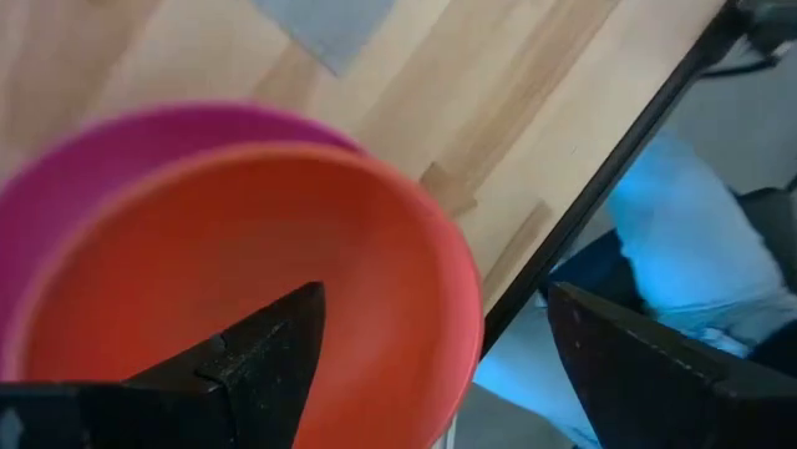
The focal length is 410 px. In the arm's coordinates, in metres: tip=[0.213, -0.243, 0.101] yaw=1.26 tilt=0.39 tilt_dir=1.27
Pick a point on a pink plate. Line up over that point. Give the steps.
Pink plate: at (75, 187)
Going straight down, the gripper lands at: (355, 213)
Offset right in the picture ~ -0.107 m
Offset up in the picture ~ 0.017 m
Picture right, in the arm's axes = (cos(yaw), sin(yaw)) = (cos(1.26), sin(1.26)) = (0.306, 0.952)
Picture up, in the arm's axes = (-sin(yaw), cos(yaw)) = (-0.952, 0.306)
Move = offset right * picture right + offset up * picture up = -0.107 * (0.306, 0.952) + 0.017 * (-0.952, 0.306) = (-0.049, -0.097) m
New position = tip + move = (0.213, -0.243) + (-0.049, -0.097) = (0.164, -0.340) m
Distance to move = sqrt((-0.049)**2 + (-0.097)**2) = 0.109 m
Lined up to begin with (within 0.02 m)? 0.109 >= 0.02, so no
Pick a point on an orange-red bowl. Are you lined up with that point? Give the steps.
Orange-red bowl: at (249, 261)
Going straight down, the gripper lands at: (355, 213)
Offset right in the picture ~ -0.047 m
Offset up in the picture ~ -0.023 m
Picture right, in the arm's axes = (cos(yaw), sin(yaw)) = (cos(1.26), sin(1.26)) = (0.306, 0.952)
Picture up, in the arm's axes = (-sin(yaw), cos(yaw)) = (-0.952, 0.306)
Move = offset right * picture right + offset up * picture up = -0.047 * (0.306, 0.952) + (-0.023) * (-0.952, 0.306) = (0.008, -0.052) m
New position = tip + move = (0.213, -0.243) + (0.008, -0.052) = (0.221, -0.295) m
Distance to move = sqrt(0.008**2 + (-0.052)**2) = 0.053 m
Lined up (within 0.02 m)? 0.053 >= 0.02, so no
